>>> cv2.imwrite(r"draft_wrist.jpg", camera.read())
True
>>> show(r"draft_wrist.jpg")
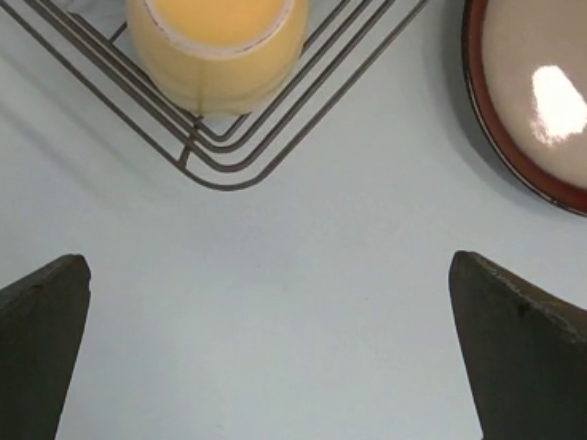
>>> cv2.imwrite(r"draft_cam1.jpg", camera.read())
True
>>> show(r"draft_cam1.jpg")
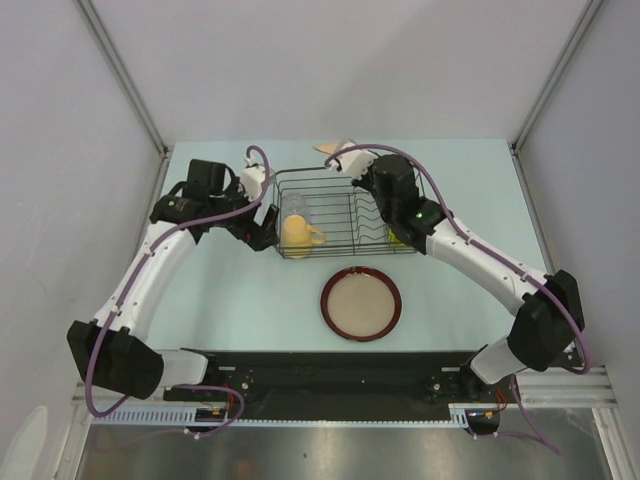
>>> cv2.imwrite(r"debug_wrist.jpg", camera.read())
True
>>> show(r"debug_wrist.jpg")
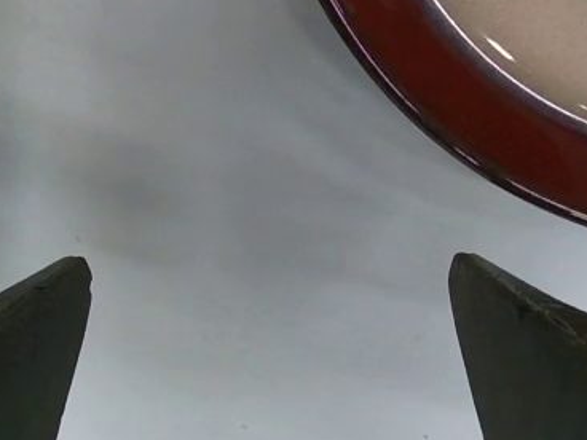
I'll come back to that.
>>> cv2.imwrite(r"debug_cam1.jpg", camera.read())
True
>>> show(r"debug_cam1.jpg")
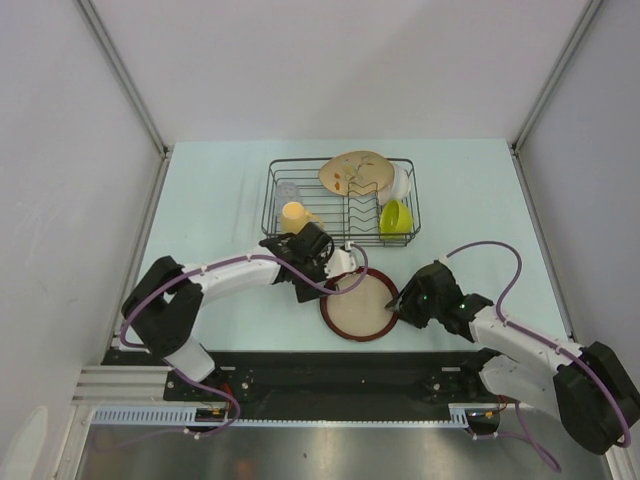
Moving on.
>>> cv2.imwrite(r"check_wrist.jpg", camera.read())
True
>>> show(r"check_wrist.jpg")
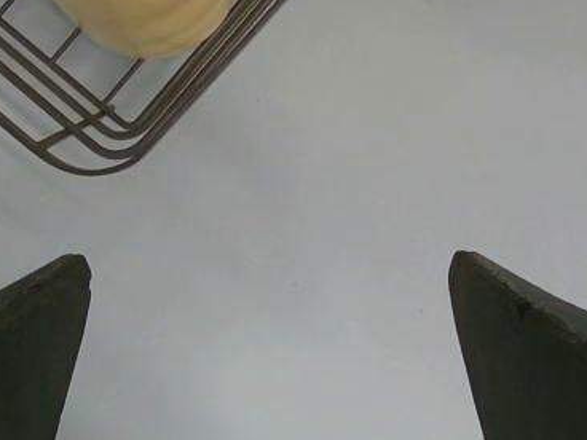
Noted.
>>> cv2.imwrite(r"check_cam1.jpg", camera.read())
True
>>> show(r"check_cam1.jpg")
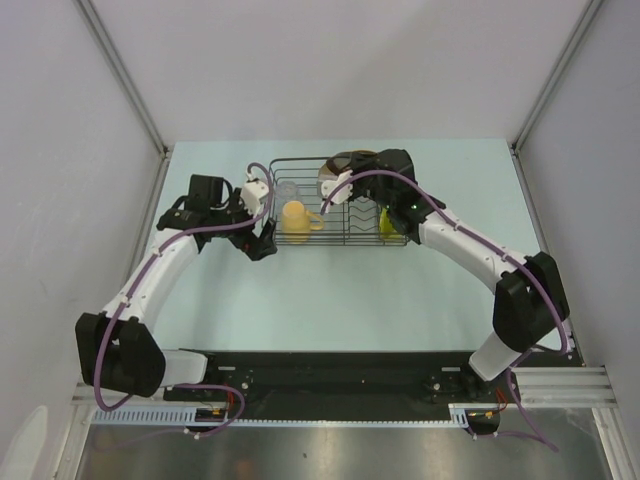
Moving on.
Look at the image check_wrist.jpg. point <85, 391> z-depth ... 31 centimeters
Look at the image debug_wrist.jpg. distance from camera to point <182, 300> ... 21 centimeters
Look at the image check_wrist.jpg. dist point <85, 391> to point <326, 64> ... 20 centimeters
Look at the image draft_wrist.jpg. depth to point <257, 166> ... 35 centimeters
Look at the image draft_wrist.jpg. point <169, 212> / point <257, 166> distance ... 6 centimeters
